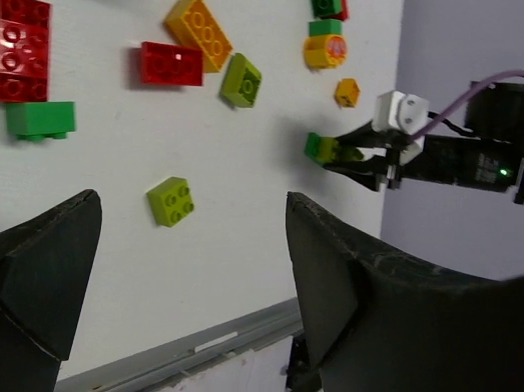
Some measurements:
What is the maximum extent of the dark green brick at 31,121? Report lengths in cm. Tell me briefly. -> Around 4.1 centimeters, longest side.
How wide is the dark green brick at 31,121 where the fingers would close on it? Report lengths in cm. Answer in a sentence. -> It measures about 2.2 centimeters.
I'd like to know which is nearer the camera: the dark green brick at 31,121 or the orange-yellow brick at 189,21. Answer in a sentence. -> It looks like the dark green brick is nearer.
